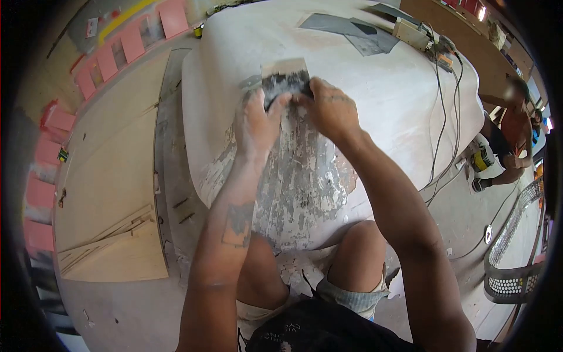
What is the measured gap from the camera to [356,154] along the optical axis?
0.26 meters

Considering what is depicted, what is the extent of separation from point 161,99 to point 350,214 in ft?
5.52

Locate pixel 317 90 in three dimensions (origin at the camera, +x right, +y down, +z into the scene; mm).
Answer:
(58, -139, 277)

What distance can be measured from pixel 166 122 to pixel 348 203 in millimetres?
1330

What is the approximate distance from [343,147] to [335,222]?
23.1 centimetres

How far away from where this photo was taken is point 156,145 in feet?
3.40

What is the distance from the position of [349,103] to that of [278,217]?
0.30 metres

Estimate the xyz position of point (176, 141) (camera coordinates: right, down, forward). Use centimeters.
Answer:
(-71.0, -21.3, 104.1)

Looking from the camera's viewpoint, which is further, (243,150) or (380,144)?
(380,144)

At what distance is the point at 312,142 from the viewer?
0.37m

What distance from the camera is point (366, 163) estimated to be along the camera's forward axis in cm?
25.1

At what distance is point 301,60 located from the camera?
264 millimetres

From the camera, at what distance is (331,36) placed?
16.69 inches

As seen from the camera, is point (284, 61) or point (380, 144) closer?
point (284, 61)

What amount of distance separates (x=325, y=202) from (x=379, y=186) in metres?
0.20

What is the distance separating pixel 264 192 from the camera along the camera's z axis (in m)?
0.44

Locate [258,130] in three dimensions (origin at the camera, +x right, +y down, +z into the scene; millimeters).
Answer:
(-39, -68, 284)

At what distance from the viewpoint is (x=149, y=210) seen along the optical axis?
74.9cm

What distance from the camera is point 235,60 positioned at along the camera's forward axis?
16.52 inches

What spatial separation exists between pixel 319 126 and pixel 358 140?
6.9 cm
